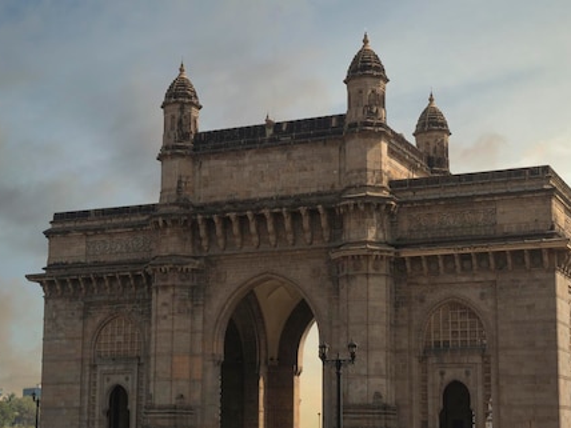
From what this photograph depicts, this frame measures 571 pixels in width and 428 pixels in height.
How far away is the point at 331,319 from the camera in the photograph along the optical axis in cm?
4134

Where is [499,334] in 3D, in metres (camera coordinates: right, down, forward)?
(7.50, 4.21, 38.77)

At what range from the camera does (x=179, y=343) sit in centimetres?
4354

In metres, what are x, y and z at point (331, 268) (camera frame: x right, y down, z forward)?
(1.74, 2.07, 41.72)

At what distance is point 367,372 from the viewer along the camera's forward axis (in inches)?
1561

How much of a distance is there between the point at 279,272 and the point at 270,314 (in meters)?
8.06

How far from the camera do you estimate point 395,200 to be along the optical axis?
135 ft

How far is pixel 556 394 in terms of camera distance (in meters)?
37.6

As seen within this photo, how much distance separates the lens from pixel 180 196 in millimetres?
44693

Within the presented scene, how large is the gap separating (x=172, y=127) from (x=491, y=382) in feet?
55.0

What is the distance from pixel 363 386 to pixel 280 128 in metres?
11.0

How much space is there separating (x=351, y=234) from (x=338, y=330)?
3.60 m

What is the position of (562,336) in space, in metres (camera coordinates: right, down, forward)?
(9.64, 4.27, 38.58)

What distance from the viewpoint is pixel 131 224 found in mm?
47066

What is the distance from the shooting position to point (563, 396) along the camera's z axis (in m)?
38.0

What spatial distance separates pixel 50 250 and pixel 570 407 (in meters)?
23.7

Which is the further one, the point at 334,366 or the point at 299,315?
the point at 299,315

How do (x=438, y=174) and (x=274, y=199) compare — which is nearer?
(x=274, y=199)

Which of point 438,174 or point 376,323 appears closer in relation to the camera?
point 376,323

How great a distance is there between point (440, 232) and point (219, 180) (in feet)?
31.4

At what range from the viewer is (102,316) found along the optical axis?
47.5 m
